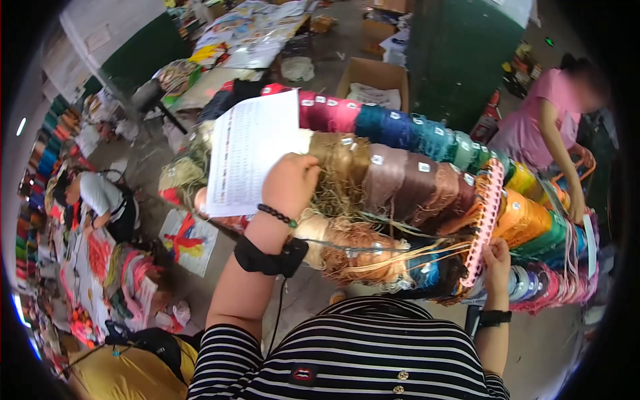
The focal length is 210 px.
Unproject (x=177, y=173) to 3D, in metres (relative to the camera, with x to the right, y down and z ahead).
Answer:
(-0.342, -0.072, 0.433)

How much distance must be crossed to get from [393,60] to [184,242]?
8.363 feet

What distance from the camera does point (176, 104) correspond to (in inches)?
48.11

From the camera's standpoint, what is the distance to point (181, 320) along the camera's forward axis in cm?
121.3

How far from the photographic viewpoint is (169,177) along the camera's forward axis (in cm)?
42.8

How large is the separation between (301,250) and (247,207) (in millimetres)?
150

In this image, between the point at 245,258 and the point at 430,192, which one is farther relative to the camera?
the point at 430,192

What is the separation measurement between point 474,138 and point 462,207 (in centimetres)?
92.7

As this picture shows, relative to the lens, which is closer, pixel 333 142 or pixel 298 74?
pixel 333 142

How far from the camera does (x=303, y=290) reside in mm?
1314

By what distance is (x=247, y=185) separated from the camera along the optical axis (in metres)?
0.415

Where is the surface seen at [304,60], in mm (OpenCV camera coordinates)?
(-116, -1852, 2214)

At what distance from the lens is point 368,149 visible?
0.405m

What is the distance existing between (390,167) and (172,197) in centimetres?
51.1

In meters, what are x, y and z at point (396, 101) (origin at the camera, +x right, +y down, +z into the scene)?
(0.693, -0.836, 1.454)

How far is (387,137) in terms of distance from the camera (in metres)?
0.539

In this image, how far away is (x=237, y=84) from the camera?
1.833 ft

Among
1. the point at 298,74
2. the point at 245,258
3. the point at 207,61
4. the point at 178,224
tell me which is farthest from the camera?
the point at 298,74

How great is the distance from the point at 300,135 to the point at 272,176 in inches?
6.08

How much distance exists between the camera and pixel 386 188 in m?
0.418

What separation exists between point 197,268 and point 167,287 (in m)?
0.372

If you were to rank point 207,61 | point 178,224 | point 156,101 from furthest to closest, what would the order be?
point 178,224, point 207,61, point 156,101

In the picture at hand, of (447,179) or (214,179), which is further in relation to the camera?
(214,179)
